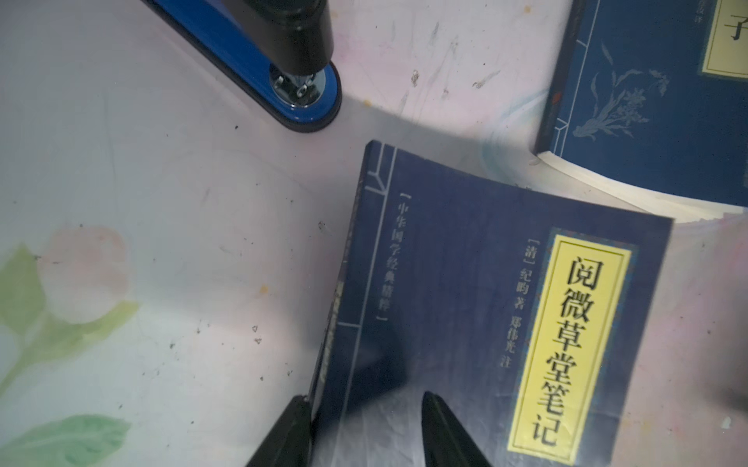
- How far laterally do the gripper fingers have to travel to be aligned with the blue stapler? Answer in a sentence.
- That's 33 mm to the left.
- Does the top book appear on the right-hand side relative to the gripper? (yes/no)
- yes
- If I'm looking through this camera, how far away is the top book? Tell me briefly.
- Looks like 98 mm.
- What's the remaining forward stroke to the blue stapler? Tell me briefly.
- About 91 mm.
